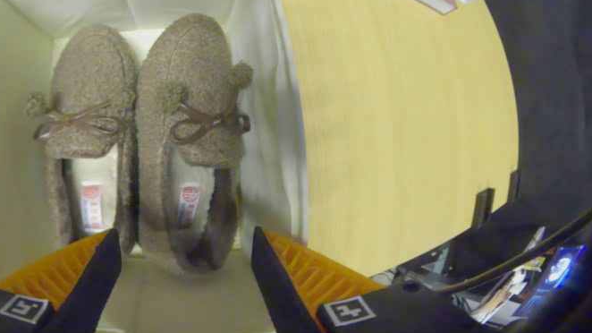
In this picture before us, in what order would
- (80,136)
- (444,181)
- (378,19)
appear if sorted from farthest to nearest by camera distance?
(444,181), (378,19), (80,136)

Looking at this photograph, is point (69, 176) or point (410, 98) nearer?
point (69, 176)

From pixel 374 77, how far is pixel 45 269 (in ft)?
1.272

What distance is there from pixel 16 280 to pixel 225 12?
0.270 m

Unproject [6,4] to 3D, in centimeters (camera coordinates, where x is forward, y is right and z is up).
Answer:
(10.3, -20.7, 13.8)

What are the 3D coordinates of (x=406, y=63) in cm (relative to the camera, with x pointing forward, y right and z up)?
(38.0, 17.0, 15.6)

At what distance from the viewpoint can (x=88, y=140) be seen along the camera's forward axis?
0.158 meters

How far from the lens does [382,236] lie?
379 mm

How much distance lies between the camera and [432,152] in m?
0.402

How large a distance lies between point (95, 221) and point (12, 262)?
0.275 ft

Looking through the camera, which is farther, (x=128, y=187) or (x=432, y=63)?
(x=432, y=63)

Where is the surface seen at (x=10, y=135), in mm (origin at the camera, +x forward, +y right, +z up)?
(138, -206, 18)

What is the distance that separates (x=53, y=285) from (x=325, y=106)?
12.43 inches

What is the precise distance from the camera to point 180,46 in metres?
0.167

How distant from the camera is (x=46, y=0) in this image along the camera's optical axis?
12.7 cm

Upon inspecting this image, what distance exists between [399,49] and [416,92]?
0.072m

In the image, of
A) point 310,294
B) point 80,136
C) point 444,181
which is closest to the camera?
point 310,294

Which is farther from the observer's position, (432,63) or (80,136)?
(432,63)

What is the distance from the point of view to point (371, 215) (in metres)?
0.368

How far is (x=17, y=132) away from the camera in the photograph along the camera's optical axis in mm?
148

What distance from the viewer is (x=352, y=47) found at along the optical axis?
1.134ft

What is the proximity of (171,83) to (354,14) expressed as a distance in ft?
0.990

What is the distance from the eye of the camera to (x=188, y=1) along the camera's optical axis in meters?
0.191
